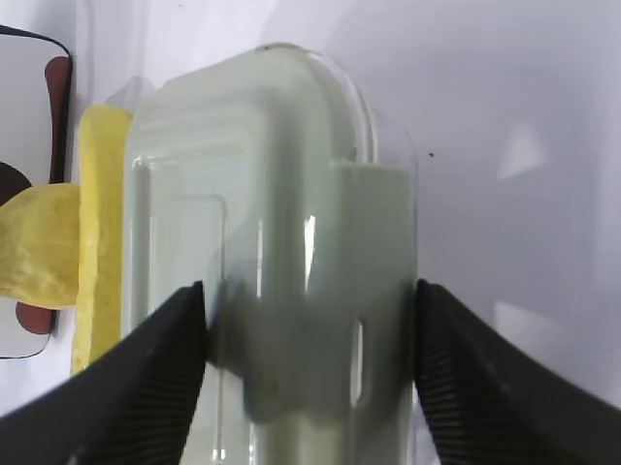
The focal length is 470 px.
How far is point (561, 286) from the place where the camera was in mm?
121

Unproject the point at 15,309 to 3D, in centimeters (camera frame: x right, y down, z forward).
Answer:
(-21.1, 6.7, 34.0)

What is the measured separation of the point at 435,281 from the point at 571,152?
0.172 feet

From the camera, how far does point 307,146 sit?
0.097 meters

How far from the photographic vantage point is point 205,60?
0.235m

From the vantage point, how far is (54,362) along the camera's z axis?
1.241ft

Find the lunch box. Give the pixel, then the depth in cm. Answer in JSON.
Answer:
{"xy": [272, 242], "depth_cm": 9.8}

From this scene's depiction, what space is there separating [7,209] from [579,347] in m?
0.279

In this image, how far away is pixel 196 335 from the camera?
0.106 meters

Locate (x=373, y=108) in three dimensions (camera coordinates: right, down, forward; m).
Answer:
(0.020, -0.036, 0.162)

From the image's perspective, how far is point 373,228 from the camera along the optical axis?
3.83 inches

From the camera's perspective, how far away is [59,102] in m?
0.352

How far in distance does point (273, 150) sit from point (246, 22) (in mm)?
138

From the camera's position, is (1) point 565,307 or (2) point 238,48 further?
(2) point 238,48

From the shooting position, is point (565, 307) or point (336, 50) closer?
point (565, 307)

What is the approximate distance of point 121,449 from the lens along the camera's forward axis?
0.068 m

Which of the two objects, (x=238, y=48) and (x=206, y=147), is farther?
(x=238, y=48)

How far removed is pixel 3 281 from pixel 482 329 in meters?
0.260
